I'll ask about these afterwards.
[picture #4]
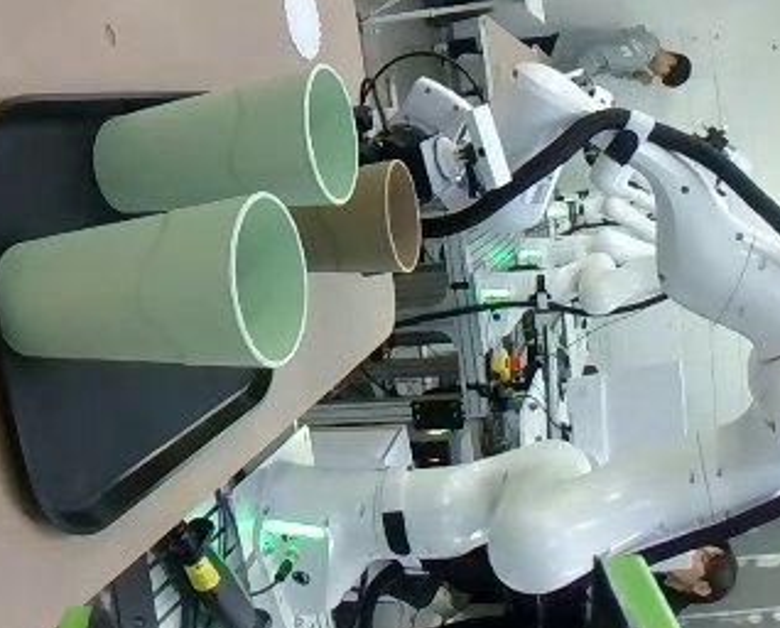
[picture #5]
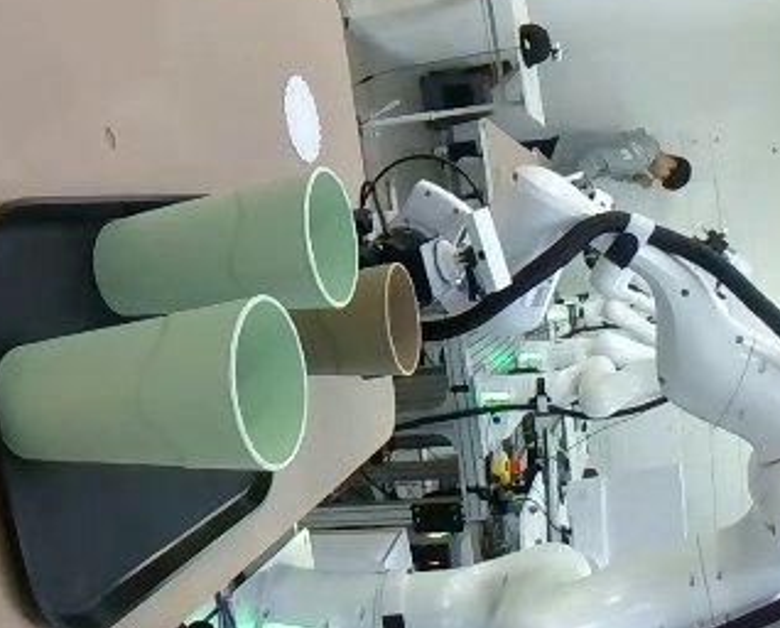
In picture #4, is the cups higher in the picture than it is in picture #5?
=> Yes.
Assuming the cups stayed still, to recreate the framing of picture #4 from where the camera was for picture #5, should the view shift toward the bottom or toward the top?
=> Toward the bottom.
